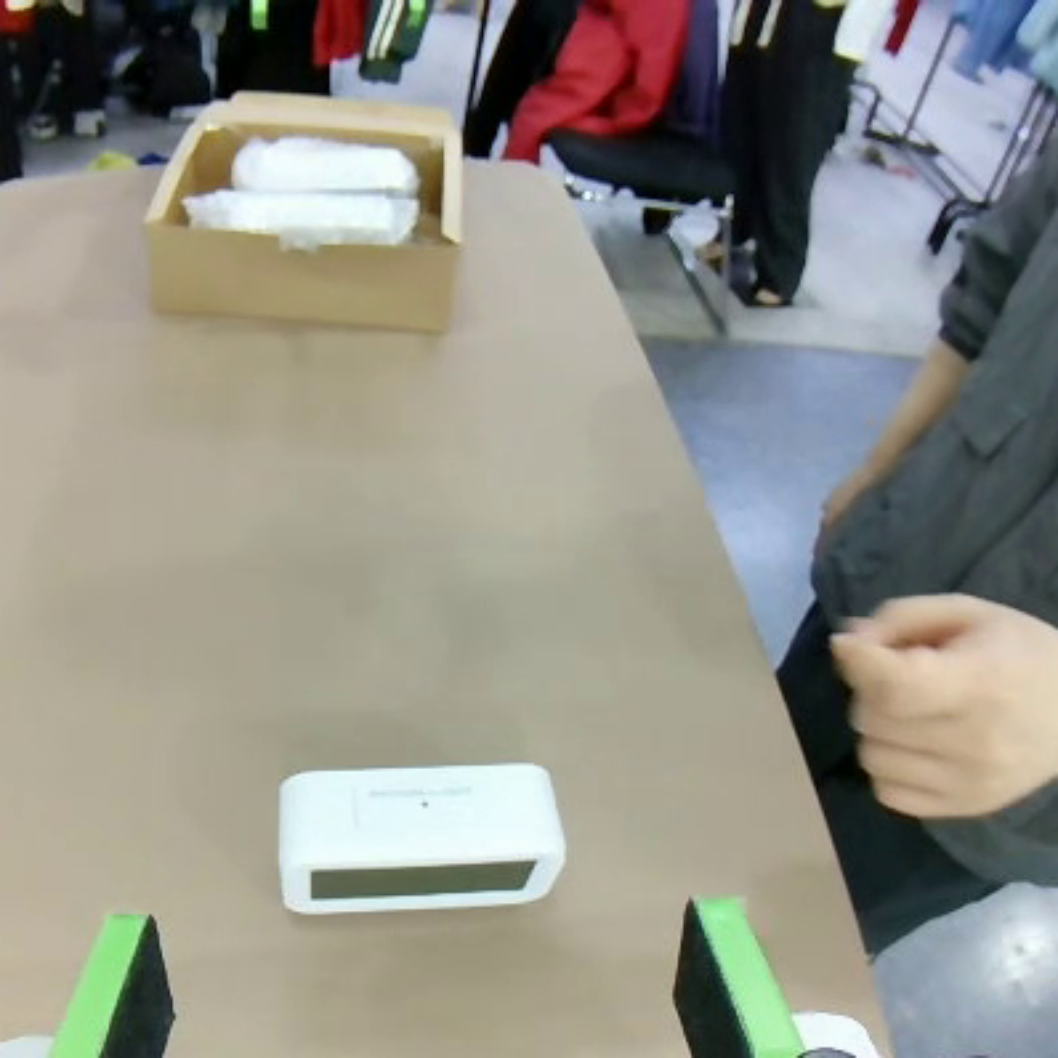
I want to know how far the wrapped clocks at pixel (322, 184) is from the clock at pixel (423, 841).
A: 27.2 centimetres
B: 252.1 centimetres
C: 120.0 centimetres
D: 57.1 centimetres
D
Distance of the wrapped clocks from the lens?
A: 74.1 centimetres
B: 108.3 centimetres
A
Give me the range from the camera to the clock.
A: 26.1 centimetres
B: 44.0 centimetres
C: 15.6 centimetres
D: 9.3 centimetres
B
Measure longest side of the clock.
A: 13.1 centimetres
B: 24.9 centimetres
A
